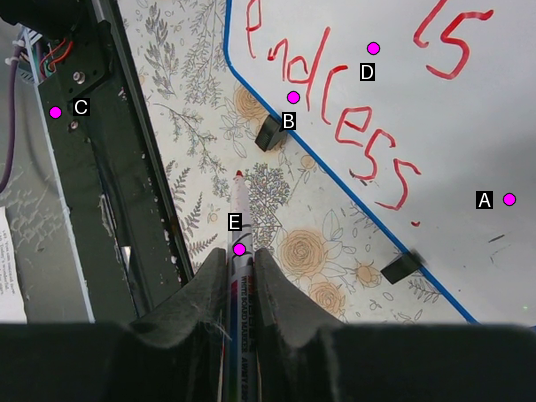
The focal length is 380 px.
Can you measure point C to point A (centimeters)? 46.3
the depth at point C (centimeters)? 44.6
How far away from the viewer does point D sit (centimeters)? 21.6
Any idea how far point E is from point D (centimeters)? 14.1
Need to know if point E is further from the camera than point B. no
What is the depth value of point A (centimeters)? 19.5
